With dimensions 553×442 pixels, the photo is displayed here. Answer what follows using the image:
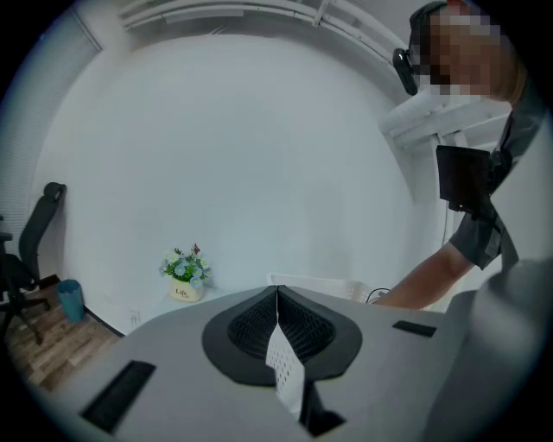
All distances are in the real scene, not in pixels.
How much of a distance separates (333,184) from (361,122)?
0.580 m

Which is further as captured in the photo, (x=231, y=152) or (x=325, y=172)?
(x=325, y=172)

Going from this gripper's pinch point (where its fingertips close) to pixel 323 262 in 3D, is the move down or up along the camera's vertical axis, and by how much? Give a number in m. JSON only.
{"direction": "down", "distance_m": 0.157}

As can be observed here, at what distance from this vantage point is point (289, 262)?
60.2cm

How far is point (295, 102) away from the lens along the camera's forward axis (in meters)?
0.581

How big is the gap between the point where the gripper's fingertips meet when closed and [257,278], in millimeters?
514

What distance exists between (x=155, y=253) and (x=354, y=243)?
104.0 cm

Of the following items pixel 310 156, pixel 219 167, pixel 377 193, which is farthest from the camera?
pixel 377 193

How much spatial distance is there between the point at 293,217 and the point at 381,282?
0.846 m

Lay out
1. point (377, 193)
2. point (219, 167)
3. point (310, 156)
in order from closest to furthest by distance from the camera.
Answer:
point (219, 167) < point (310, 156) < point (377, 193)

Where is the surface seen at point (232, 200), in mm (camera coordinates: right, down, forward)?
(-188, -96, 545)

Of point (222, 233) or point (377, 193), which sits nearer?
point (222, 233)

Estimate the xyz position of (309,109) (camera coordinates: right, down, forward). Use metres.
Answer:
(0.193, -0.657, 0.599)

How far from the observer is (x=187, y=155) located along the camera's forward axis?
0.496 meters

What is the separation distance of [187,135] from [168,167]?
180mm

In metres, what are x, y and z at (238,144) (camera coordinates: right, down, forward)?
(-0.173, -0.364, 0.539)

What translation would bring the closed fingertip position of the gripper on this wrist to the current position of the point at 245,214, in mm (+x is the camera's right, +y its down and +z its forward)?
(-141, -89, 448)

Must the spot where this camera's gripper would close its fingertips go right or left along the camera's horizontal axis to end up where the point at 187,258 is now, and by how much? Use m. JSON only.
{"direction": "left", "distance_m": 0.334}

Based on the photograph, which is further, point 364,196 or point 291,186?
point 364,196

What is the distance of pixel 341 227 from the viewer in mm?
657

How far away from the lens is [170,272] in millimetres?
353

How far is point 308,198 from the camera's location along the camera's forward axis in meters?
0.613

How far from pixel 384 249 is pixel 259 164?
95.2cm

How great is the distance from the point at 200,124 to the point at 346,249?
1010 millimetres

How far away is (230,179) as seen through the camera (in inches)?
21.25

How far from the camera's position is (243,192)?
552 mm

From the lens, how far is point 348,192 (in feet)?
2.166
